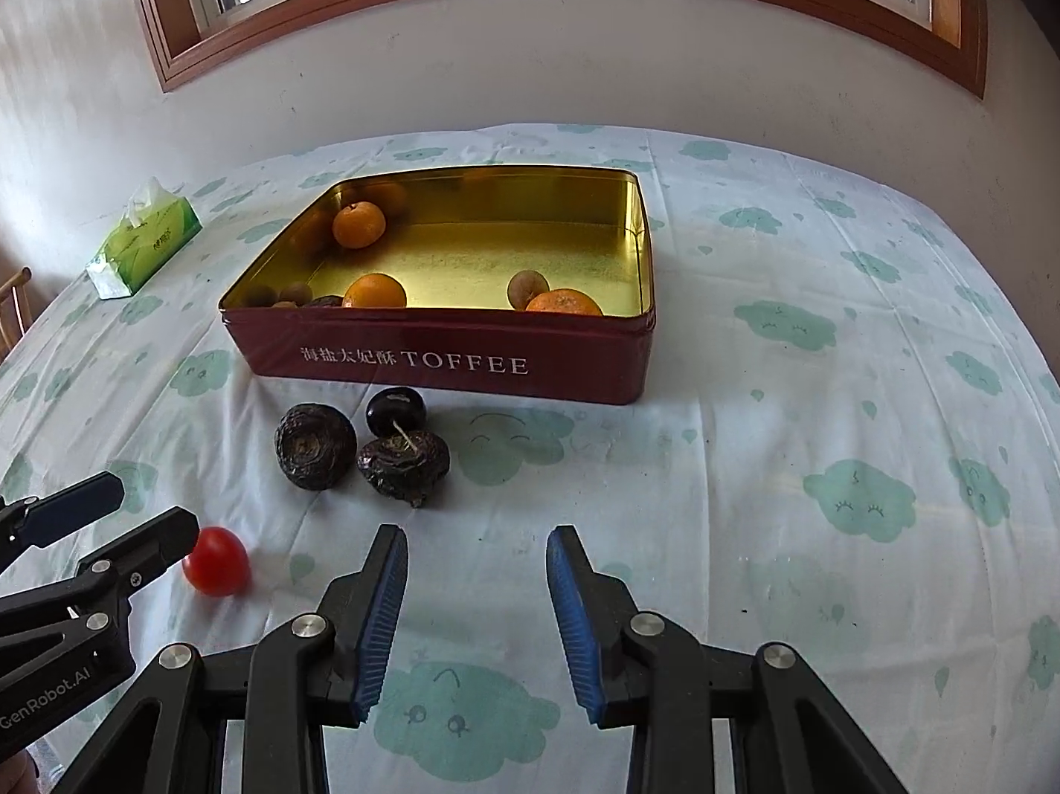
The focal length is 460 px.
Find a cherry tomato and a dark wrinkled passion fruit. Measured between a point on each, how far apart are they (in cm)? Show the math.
Cherry tomato: at (216, 566), depth ≈ 15.9 cm
Dark wrinkled passion fruit: at (315, 435), depth ≈ 19.4 cm
Offset in the image plane ≈ 6.3 cm
Depth offset = 19.4 - 15.9 = 3.5 cm
Distance = √(offset in the image plane² + depth offset²) = √(6.3² + 3.5²) = 7.2 cm
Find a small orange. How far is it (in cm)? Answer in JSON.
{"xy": [360, 224], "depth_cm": 32.1}
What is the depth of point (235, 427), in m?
0.23
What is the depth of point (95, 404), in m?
0.28
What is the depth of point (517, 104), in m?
0.57
